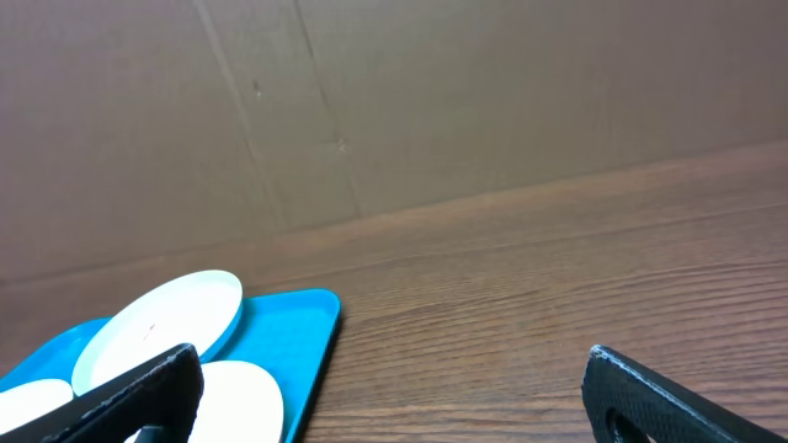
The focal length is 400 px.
Input: Give me the fingertip distance to the tray at [302, 339]. (Unit: cm)
Output: 34.1 cm
